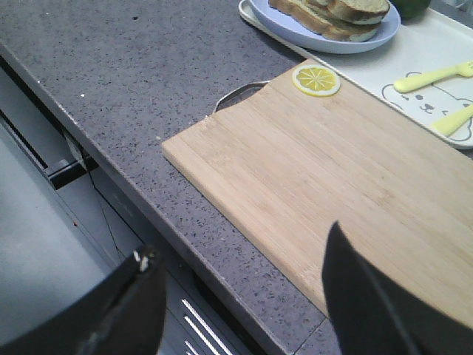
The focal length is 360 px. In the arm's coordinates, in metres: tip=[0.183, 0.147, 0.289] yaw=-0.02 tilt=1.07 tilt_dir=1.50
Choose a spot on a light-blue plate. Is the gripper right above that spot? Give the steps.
Light-blue plate: at (273, 21)
Spot straight below the gripper: below the picture
Offset right in the picture ≈ 0.059 m
Offset up in the picture ≈ 0.395 m
Picture right, in the arm's axes = (cos(yaw), sin(yaw)) = (cos(-0.02), sin(-0.02)) = (1.000, -0.020)
Picture up, in the arm's axes = (-sin(yaw), cos(yaw)) = (0.020, 1.000)
Move = offset right × picture right + offset up × picture up = 0.059 × (1.000, -0.020) + 0.395 × (0.020, 1.000) = (0.067, 0.394) m
New position = tip + move = (0.183, 0.147) + (0.067, 0.394) = (0.250, 0.541) m
Length of the move = √(0.067² + 0.394²) = 0.400 m
Lined up (within 0.02 m)? 0.400 ≥ 0.02, so no
